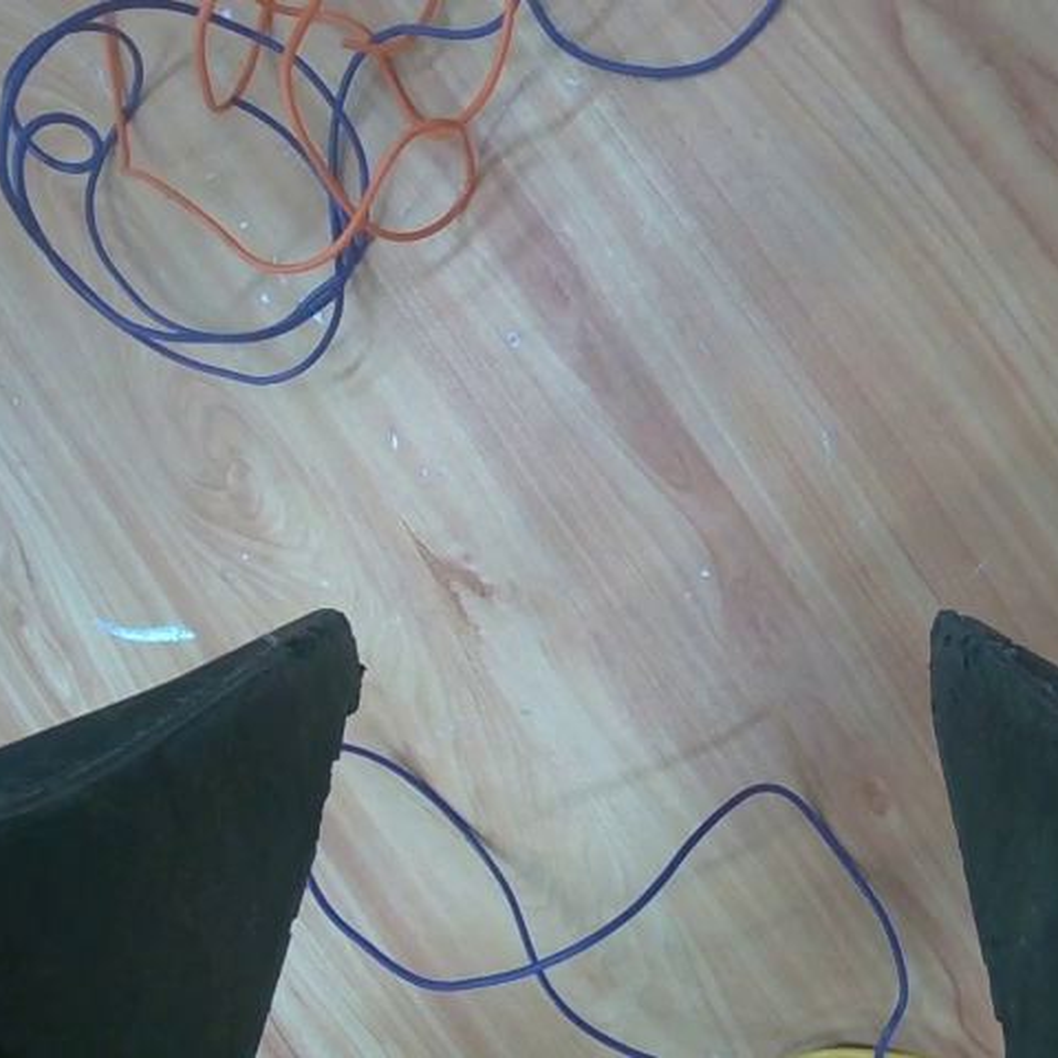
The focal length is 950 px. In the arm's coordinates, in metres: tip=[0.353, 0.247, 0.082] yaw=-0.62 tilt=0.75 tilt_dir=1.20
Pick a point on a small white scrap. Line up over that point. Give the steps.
Small white scrap: at (168, 633)
Where the gripper would land: (714, 556)
Offset right in the picture ≈ -0.155 m
Offset up in the picture ≈ -0.029 m
Picture right, in the arm's axes = (cos(yaw), sin(yaw)) = (cos(-0.62), sin(-0.62)) = (0.814, -0.581)
Picture up, in the arm's axes = (-sin(yaw), cos(yaw)) = (0.581, 0.814)
Move = offset right × picture right + offset up × picture up = -0.155 × (0.814, -0.581) + (-0.029) × (0.581, 0.814) = (-0.143, 0.066) m
Goal = tip + move = (0.353, 0.247) + (-0.143, 0.066) = (0.210, 0.313) m
Length of the move = √((-0.143)² + 0.066²) = 0.157 m
Lined up already (within 0.02 m)? 0.157 ≥ 0.02, so no
